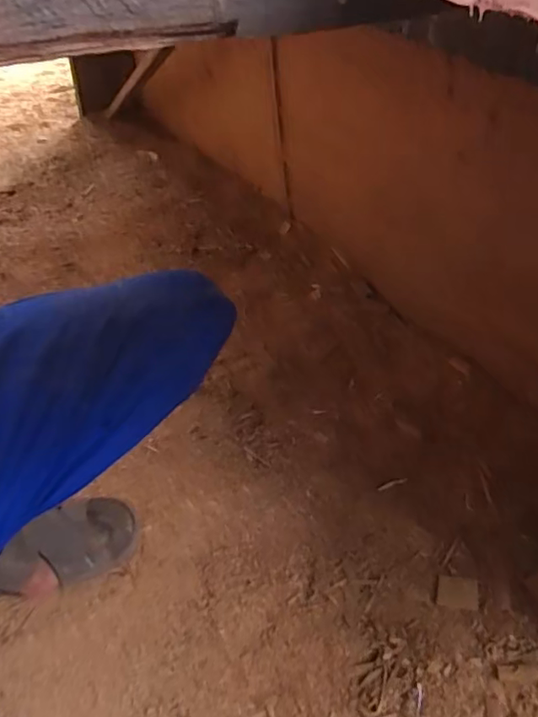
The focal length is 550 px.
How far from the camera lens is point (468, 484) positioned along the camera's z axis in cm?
72.9

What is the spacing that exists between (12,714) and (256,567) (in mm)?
284

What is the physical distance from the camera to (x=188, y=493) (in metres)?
0.826

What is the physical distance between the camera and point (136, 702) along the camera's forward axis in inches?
25.21

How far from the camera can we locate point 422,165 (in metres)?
0.820

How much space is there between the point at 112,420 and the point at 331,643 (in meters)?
0.357

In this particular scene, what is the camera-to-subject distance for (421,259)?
91.0cm

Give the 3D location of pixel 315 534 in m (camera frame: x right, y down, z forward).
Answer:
(0.073, 0.233, 0.746)

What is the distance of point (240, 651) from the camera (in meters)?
0.656

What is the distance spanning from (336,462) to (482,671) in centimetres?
33.3

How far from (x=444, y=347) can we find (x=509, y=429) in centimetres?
19.2

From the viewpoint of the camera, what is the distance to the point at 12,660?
0.677 metres

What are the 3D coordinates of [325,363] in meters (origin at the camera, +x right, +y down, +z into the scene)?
(0.114, 0.005, 0.976)

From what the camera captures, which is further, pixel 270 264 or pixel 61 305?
pixel 270 264

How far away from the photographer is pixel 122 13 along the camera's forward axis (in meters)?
0.199

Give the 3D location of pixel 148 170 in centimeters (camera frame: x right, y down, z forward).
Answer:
(-32.0, -54.8, 164.8)

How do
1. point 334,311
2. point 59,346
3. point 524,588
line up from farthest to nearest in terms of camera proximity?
point 334,311 > point 524,588 > point 59,346

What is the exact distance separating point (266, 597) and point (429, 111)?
0.701 meters

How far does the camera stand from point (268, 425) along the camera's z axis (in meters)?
0.900

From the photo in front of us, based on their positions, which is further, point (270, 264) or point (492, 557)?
point (270, 264)

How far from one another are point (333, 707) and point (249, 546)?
8.60 inches

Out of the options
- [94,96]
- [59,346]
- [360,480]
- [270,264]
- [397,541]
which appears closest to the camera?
[59,346]

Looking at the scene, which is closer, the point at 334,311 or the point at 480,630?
the point at 480,630
